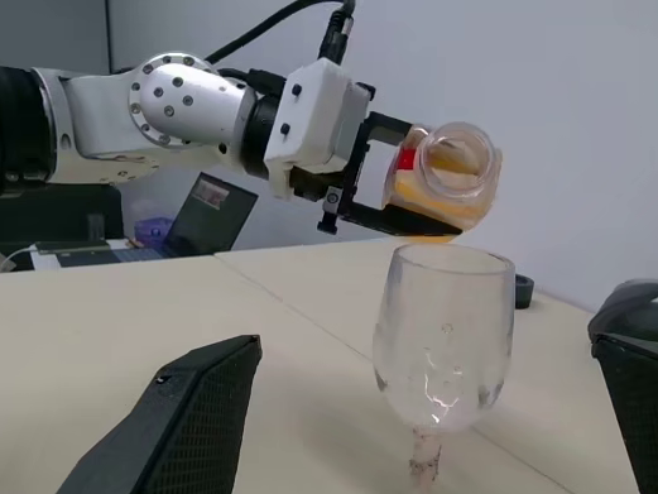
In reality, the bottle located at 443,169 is 57 mm wide.
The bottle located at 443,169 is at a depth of 258 mm.
